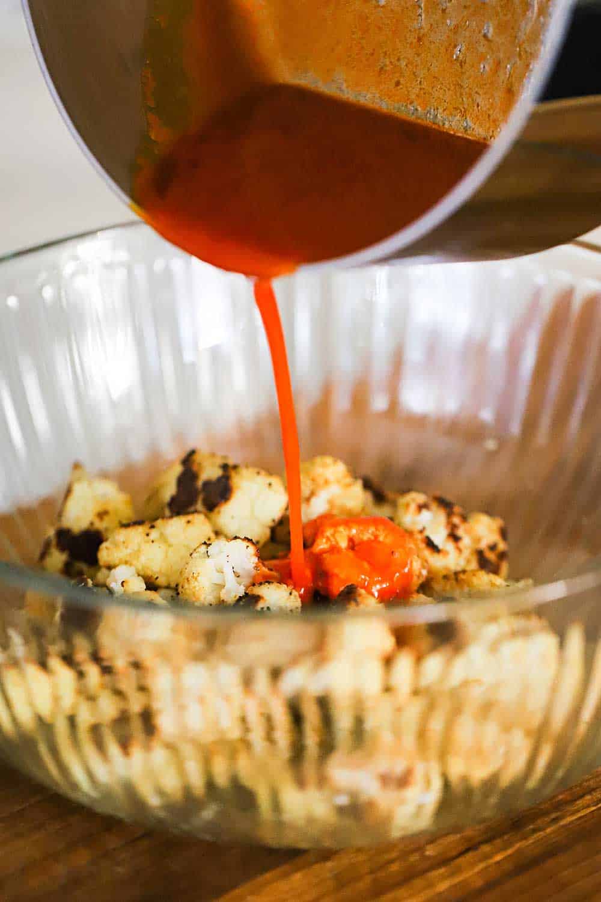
Prompt: At what distance from the camera does the roasted cauliflower floret at pixel (220, 496) appear? Write numbers in words.
Response: Fifty-four centimetres.

Prompt: How far does the camera sit from the spot at pixel (535, 484)? Write numbers in words.
Response: Sixty centimetres.

Prompt: Could you work out the distance between the roasted cauliflower floret at pixel (220, 496) and the spot at pixel (355, 310)? Write numbers in words.
Response: Fourteen centimetres.

Prompt: Report the depth difference of the spot at pixel (355, 310) with respect to the spot at pixel (310, 700). Write numbers in words.
Response: Twenty-five centimetres.

Prompt: does the spot at pixel (300, 89) sit further than 85 centimetres away from the lens
Response: No.

